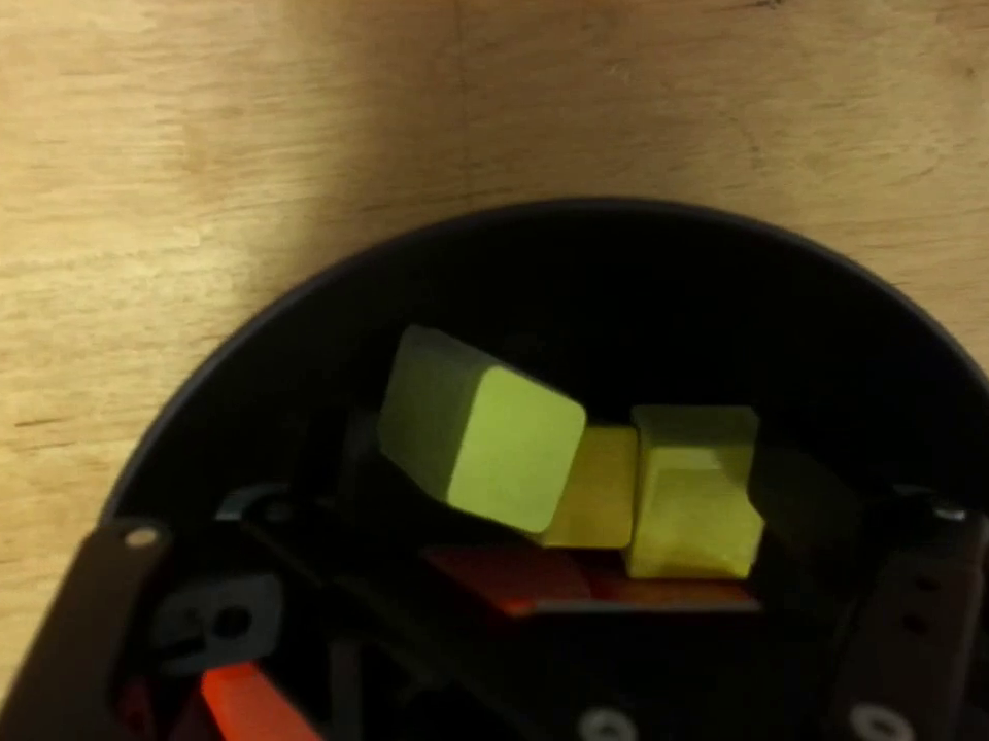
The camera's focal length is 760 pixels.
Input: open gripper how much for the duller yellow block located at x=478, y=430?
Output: 0.027m
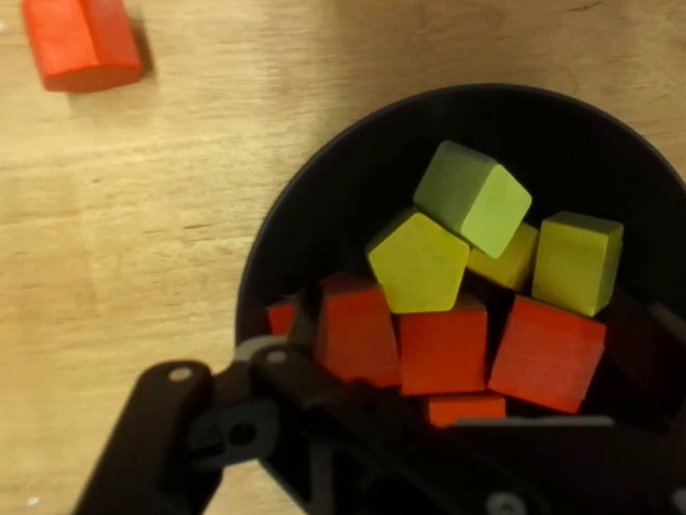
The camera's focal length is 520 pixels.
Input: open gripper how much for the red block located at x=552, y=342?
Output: 0.038m
